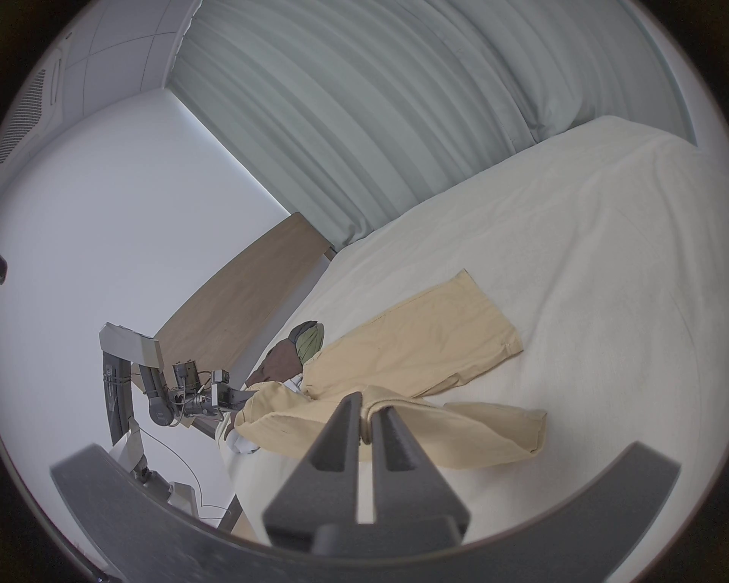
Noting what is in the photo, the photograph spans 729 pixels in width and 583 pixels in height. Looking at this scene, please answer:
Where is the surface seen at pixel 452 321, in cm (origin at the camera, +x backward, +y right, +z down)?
(-31.6, 15.1, 4.9)

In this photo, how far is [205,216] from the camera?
1027mm

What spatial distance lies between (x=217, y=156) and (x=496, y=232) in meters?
1.888

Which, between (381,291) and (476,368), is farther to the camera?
(381,291)

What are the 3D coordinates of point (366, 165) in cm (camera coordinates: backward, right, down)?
(-103.8, 1.4, -74.6)

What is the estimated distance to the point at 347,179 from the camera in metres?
1.162

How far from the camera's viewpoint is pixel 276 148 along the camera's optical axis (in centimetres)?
109.1

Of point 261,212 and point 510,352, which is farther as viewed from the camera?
point 261,212

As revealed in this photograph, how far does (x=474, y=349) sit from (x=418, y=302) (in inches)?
7.57

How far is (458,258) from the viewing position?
1.471ft

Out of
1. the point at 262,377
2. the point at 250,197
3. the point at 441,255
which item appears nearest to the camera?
the point at 441,255

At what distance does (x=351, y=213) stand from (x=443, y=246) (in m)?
0.951

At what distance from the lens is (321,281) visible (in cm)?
122.7

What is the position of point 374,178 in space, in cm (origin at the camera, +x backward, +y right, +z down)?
(-108.2, 6.7, -68.1)

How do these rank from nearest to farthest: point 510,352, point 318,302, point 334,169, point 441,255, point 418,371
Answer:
1. point 510,352
2. point 418,371
3. point 441,255
4. point 318,302
5. point 334,169

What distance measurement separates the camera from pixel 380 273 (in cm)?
70.3

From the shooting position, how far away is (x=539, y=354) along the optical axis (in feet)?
0.591

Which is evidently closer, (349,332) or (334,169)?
(349,332)

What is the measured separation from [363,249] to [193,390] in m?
1.009

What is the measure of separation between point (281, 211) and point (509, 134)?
157.1 centimetres

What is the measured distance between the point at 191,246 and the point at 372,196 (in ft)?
3.896

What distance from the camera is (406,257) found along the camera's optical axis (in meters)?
0.653

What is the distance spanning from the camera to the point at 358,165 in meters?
1.073
